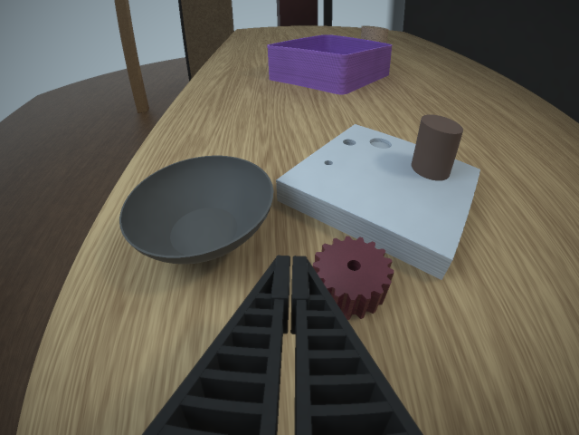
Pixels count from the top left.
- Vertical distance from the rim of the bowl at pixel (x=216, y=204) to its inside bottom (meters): 0.030 m
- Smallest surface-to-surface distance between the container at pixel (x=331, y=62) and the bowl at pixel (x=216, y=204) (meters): 0.275 m
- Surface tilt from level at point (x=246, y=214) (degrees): 39 deg
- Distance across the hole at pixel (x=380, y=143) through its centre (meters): 0.021 m
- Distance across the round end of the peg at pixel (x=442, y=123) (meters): 0.035 m
